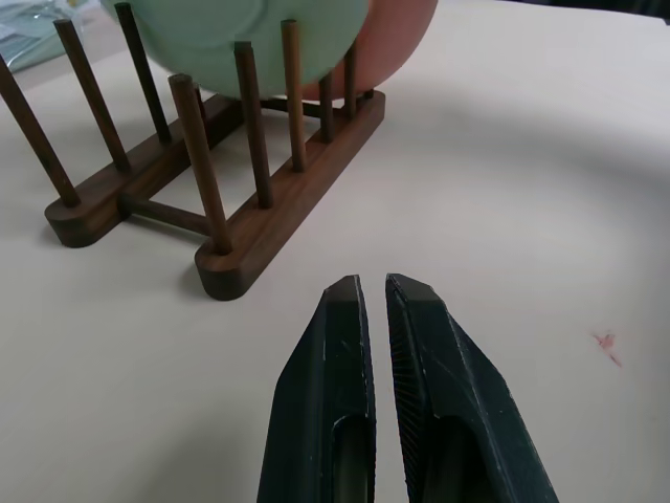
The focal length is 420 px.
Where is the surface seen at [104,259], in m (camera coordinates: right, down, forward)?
(-0.120, 0.003, 0.213)

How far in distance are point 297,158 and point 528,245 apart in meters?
0.132

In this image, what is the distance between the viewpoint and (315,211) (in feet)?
0.792

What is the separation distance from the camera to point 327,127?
0.258 m

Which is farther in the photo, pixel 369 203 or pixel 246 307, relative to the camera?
pixel 369 203

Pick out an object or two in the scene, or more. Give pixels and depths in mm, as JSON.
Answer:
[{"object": "rack", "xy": [252, 210], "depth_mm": 213}]

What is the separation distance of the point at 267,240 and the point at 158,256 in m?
0.060

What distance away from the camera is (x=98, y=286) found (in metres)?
0.199

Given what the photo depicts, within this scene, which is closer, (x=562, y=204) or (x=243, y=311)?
(x=243, y=311)

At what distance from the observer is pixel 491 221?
23.0 centimetres

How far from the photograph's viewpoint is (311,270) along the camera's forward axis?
0.205m

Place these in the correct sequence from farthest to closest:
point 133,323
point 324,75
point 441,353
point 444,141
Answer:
point 444,141 → point 324,75 → point 133,323 → point 441,353

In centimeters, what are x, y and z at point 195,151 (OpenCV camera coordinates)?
(-5.3, -3.9, 15.7)

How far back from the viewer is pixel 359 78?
0.911 ft

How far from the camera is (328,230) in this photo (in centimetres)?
22.8

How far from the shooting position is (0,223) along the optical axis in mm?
235

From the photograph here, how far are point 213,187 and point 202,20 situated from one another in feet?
0.333
